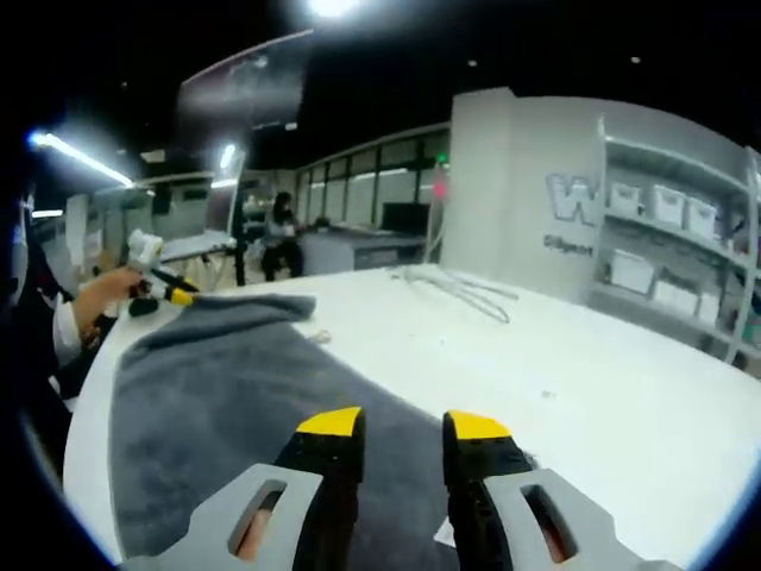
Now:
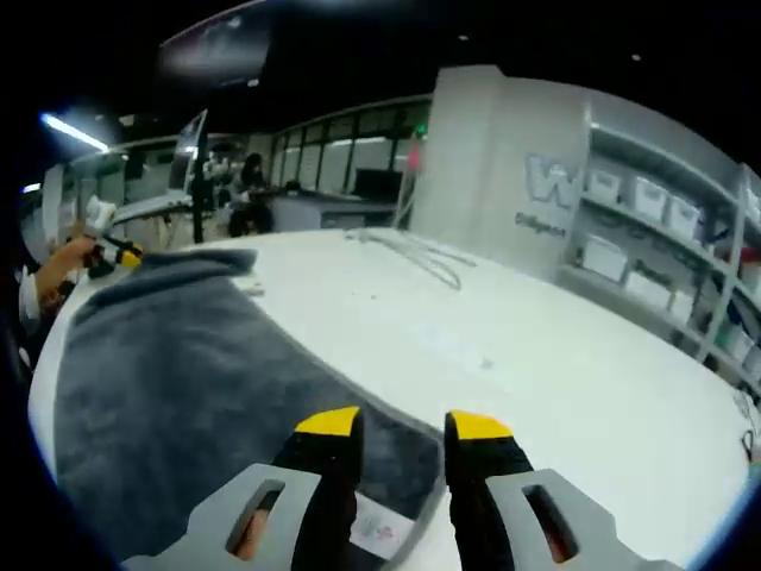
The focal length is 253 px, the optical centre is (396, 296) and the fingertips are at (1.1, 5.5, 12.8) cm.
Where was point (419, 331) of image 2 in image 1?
[482, 368]
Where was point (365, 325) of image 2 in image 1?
[435, 367]
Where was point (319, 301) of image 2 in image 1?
[386, 346]
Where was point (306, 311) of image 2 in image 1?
[377, 356]
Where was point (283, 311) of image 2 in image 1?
[356, 358]
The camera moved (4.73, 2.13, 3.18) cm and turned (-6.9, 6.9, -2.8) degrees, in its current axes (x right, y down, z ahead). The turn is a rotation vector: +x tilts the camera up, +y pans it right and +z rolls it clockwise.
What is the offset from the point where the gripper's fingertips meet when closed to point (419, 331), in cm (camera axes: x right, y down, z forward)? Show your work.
Same point in image 1: (482, 368)
Lens distortion: too large to triangulate
Depth by eye ~ 33.1 cm
Right of the camera = (x - centre x) * depth / focal length = (419 - 396) * 33.1 / 253 = 3.0 cm
Down from the camera = (y - centre y) * depth / focal length = (331 - 296) * 33.1 / 253 = 4.6 cm
Offset = (right, down, depth) - fingertips = (3.0, 4.6, 33.1) - (1.1, 5.5, 12.8) = (1.9, -0.9, 20.3) cm
Would closing now pinch that exact spot? no
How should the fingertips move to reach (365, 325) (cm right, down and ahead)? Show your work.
Same point in image 1: (435, 367)
Lens distortion: small
Corrected for the turn = (435, 367) rotated by (6.9, -6.9, 2.8) degrees = (401, 335)
Shift in x = 401 - 365 = 36 px
Pixels from centre = 401 - 396 = 5 px
Depth = (focal length * move right - pixels from centre * move ahead) / shift = (253 * 4.73 - 5 * 3.18) / 36 = (1196.69 - 15.9) / 36 = 1180.79 / 36 = 32.8 cm
Right of the camera = (x - centre x) * depth / focal length = (365 - 396) * 32.8 / 253 = -4.0 cm
Down from the camera = (y - centre y) * depth / focal length = (325 - 296) * 32.8 / 253 = 3.8 cm
Offset = (right, down, depth) - fingertips = (-4.0, 3.8, 32.8) - (1.1, 5.5, 12.8) = (-5.1, -1.7, 20.0) cm
Would closing now pinch that exact spot? no
